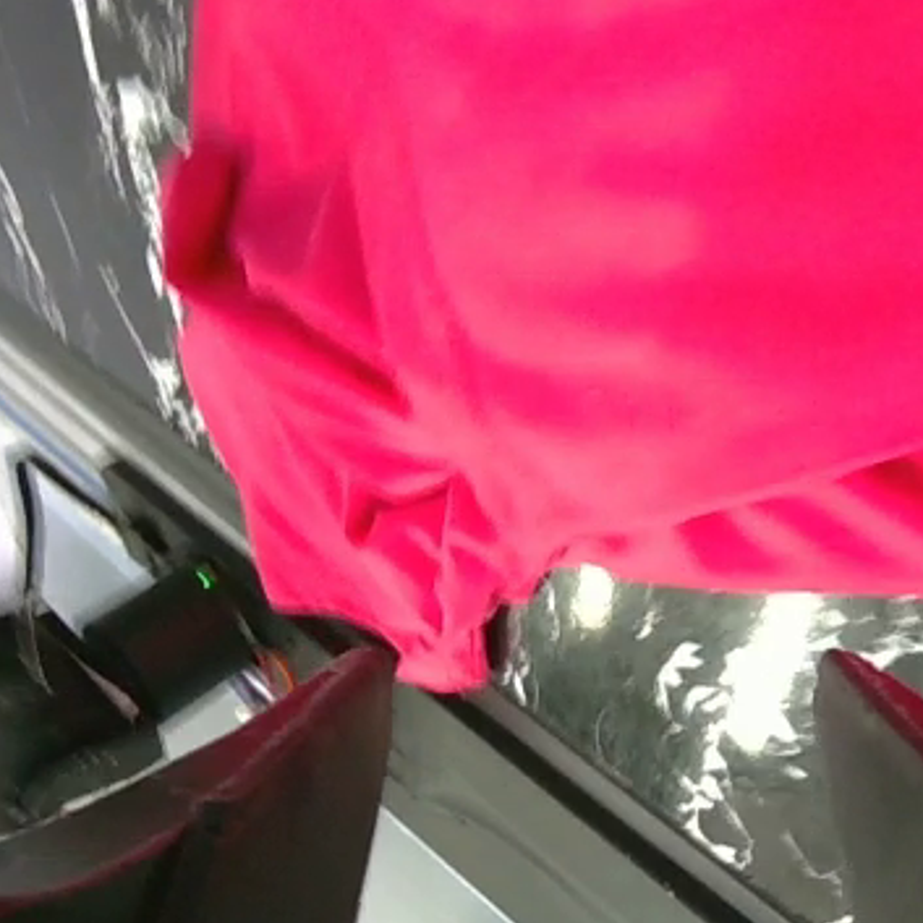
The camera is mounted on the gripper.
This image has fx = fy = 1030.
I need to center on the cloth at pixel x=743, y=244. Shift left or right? Right.
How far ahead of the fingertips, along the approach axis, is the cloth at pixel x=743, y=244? 7.6 centimeters.
